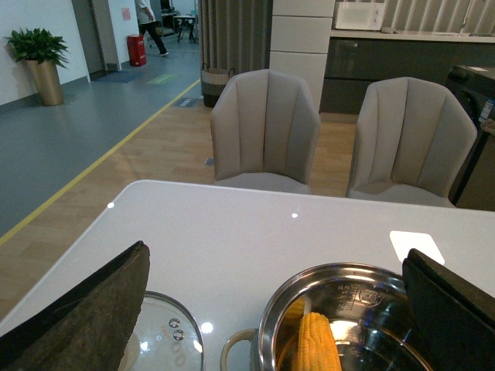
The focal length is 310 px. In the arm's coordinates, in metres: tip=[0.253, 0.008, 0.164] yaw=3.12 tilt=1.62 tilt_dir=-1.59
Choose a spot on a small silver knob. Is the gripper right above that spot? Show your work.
Small silver knob: pixel (179, 335)
Spot straight below the gripper: below the picture
Offset right in the picture: about -0.104 m
Offset up in the picture: about 0.231 m
Picture right, in the arm's axes = (cos(yaw), sin(yaw)) = (cos(3.12), sin(3.12)) = (-1.000, 0.022)
Picture up, in the arm's axes = (-sin(yaw), cos(yaw)) = (-0.022, -1.000)
Move = offset right * picture right + offset up * picture up = -0.104 * (-1.000, 0.022) + 0.231 * (-0.022, -1.000) = (0.099, -0.233) m
Target = tip + move = (0.253, 0.008) + (0.099, -0.233) = (0.352, -0.225) m
Length of the move = sqrt(0.099^2 + (-0.233)^2) = 0.253 m
Lined up (within 0.02 m)? 0.253 >= 0.02, so no
